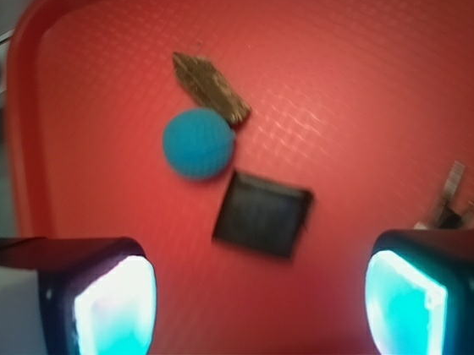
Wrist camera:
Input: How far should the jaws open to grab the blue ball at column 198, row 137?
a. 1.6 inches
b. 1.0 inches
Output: a
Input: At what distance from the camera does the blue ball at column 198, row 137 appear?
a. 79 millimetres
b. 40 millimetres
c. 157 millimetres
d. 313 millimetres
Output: c
